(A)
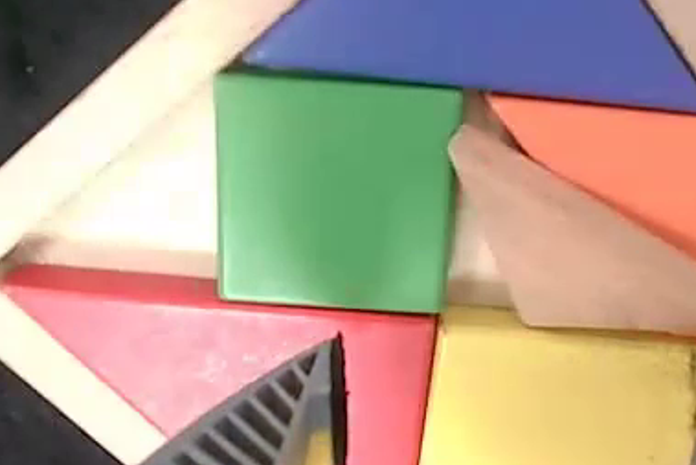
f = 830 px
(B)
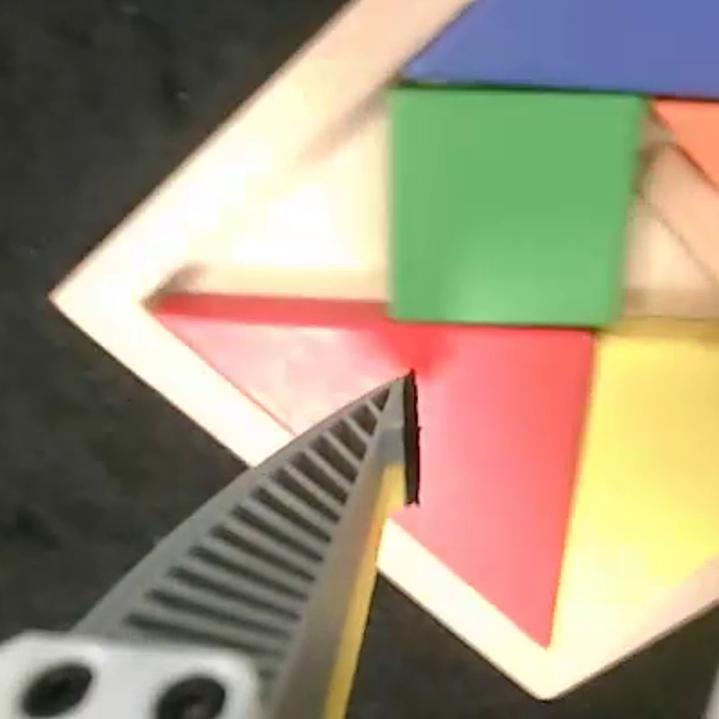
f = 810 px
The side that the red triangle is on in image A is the left.
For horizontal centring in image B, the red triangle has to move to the left.
